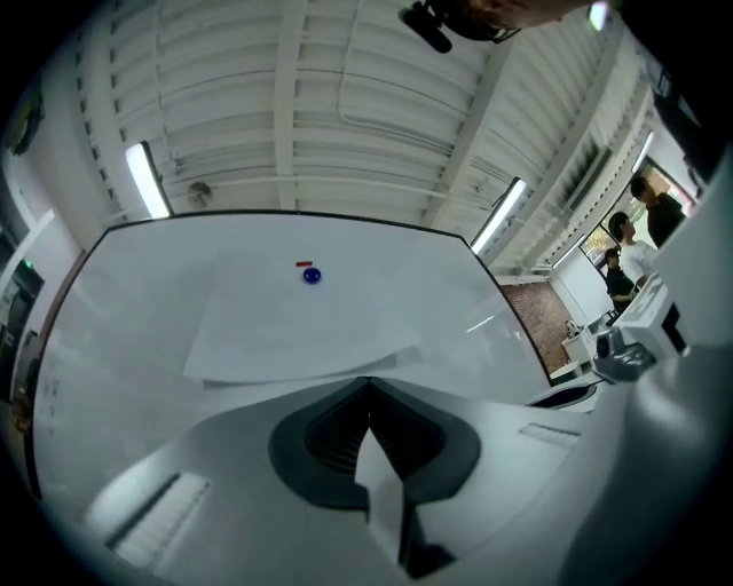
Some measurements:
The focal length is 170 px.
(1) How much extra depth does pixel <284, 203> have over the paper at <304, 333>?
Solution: by 1.07 meters
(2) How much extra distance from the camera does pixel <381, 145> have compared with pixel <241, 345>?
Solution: Around 1.00 meters deeper.
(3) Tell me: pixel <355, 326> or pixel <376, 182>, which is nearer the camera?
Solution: Should be pixel <355, 326>.
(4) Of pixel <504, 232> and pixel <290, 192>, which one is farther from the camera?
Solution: It's pixel <504, 232>.
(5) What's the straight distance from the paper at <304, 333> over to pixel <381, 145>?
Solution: About 1.62 meters, straight-line.
